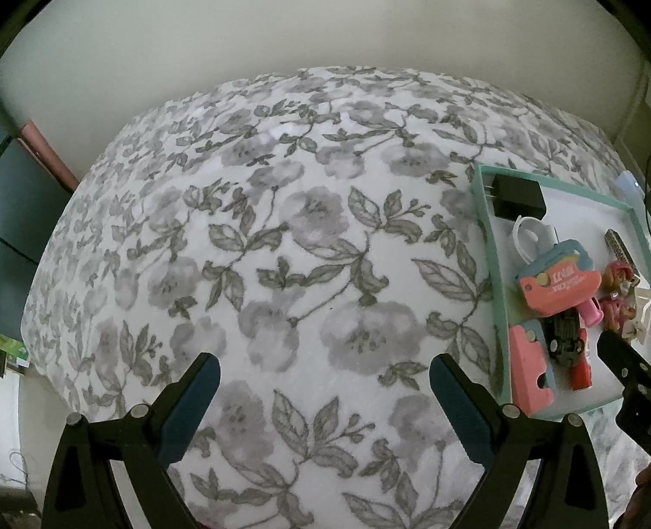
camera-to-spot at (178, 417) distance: 6.6 centimetres
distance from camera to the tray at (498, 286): 17.2 centimetres
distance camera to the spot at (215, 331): 21.2 centimetres
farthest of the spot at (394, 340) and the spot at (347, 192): the spot at (347, 192)
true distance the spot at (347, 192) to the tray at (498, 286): 16.5 centimetres
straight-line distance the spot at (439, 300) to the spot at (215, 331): 19.1 centimetres
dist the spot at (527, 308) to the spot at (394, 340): 11.5 centimetres
